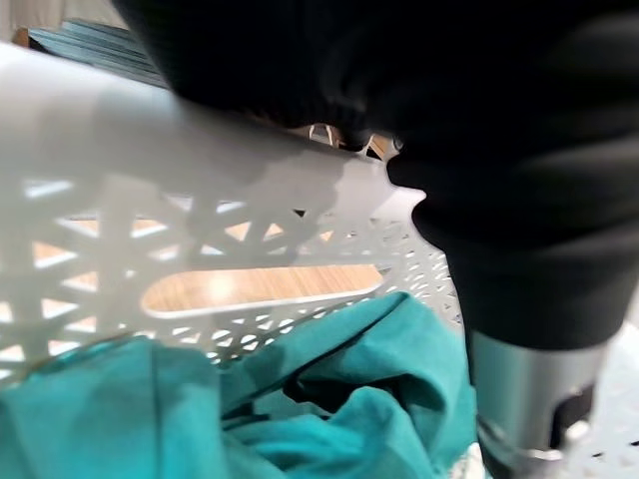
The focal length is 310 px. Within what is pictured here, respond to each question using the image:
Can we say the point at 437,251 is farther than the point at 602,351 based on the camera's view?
Yes

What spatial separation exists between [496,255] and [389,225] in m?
0.062

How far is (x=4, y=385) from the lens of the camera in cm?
8.3

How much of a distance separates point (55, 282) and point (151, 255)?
0.070 ft

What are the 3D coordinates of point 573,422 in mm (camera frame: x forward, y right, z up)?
(76, 60, -40)

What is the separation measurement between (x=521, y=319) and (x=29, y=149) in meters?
0.099

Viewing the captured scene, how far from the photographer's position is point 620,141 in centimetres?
4.6

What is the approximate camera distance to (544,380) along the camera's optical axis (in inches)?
2.77

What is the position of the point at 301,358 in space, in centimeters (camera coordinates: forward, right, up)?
(13.6, -1.1, -4.4)

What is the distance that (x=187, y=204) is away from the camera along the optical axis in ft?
0.245

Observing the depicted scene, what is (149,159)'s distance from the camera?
0.066 meters

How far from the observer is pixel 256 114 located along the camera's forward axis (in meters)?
0.073

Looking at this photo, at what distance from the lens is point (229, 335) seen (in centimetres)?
12.5

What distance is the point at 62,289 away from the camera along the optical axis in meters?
0.077

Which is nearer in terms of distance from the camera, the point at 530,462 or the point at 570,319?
the point at 570,319

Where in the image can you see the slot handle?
(261,289)

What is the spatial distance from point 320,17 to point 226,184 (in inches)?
1.60
